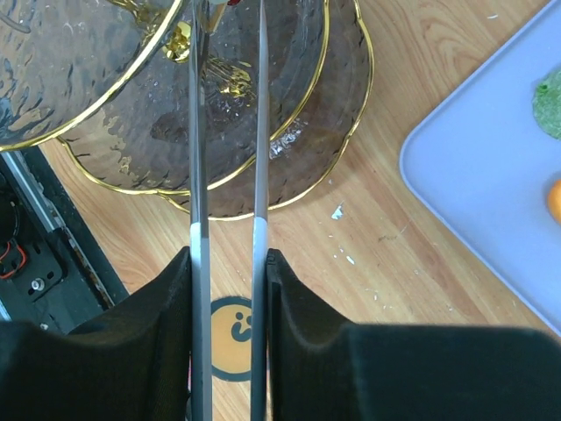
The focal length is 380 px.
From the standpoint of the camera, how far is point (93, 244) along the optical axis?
398 mm

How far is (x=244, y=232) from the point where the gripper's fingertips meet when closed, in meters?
0.206

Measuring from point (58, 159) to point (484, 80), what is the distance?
413 mm

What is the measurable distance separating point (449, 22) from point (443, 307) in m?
0.229

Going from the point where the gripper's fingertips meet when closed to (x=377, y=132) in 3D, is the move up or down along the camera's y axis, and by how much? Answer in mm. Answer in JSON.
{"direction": "up", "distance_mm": 84}

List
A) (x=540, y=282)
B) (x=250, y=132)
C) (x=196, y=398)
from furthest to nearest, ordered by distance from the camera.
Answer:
(x=540, y=282) > (x=250, y=132) > (x=196, y=398)

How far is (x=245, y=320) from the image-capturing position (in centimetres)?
35.8

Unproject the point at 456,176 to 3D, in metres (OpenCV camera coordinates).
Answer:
(0.139, -0.027, 0.311)

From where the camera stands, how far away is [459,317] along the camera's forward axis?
320 mm

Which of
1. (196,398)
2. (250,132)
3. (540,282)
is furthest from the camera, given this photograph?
(540,282)

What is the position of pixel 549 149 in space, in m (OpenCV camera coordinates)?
(0.199, -0.046, 0.296)

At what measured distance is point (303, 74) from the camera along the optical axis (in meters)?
0.195

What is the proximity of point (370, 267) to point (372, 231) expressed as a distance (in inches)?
1.20

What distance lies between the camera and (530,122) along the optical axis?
0.975ft

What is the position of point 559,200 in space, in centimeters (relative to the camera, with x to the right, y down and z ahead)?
(19.8, -0.7, 28.3)

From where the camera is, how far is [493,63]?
0.981 ft

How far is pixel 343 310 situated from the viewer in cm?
34.0

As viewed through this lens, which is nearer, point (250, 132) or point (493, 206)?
point (250, 132)

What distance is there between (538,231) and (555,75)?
113 mm

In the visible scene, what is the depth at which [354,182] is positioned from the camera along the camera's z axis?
0.330 meters

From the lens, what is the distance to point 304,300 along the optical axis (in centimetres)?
9.3

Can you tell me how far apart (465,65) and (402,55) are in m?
0.047

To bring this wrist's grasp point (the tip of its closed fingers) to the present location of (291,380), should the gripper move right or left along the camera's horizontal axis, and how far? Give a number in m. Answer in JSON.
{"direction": "right", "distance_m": 0.020}

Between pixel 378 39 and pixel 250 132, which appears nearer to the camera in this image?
pixel 250 132

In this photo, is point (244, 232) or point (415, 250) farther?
point (244, 232)

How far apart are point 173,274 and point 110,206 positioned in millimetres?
313

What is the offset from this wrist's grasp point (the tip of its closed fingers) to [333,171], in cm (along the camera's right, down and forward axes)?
(6.4, -5.3, 18.5)
